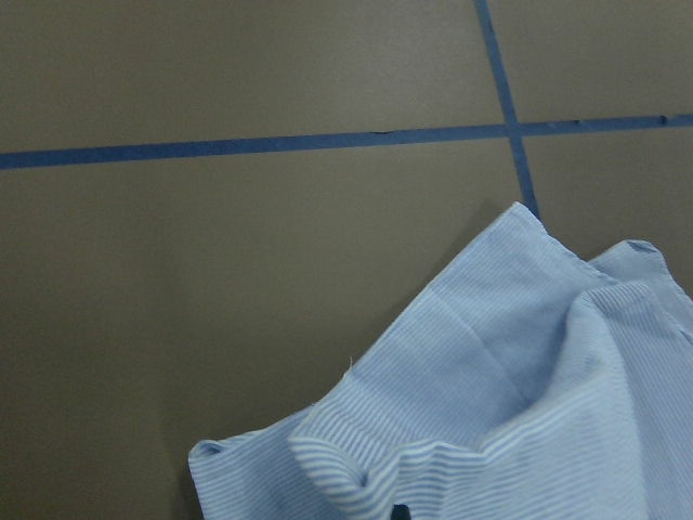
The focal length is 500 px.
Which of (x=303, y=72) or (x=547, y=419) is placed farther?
(x=303, y=72)

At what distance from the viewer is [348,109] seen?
33.8cm

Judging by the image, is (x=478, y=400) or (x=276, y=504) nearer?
(x=276, y=504)

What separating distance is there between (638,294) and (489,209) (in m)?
0.105

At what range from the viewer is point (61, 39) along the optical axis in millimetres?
315

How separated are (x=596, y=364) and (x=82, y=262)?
29.2 centimetres

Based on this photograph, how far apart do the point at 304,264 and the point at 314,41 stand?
15.7 centimetres

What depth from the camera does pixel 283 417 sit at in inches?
11.41

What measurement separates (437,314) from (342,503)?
0.143 meters

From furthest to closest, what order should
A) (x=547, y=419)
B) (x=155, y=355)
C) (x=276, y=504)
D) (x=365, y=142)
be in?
(x=365, y=142)
(x=155, y=355)
(x=276, y=504)
(x=547, y=419)

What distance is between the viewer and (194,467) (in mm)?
249

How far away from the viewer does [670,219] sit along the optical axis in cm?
36.2

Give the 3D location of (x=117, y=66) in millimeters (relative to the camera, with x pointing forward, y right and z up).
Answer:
(318, -145, 124)

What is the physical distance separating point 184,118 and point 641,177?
322mm

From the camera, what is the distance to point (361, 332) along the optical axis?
12.10 inches

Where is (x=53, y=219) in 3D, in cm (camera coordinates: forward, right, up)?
(29.2, -17.1, 2.5)

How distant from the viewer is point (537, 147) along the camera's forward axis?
356mm

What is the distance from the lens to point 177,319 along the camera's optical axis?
292 mm

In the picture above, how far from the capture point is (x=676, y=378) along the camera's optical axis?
307mm

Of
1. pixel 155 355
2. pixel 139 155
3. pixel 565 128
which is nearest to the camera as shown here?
pixel 155 355

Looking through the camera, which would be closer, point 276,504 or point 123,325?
point 276,504

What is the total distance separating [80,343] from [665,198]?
0.400m

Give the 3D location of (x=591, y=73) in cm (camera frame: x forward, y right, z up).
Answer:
(37.9, 18.5, 14.3)
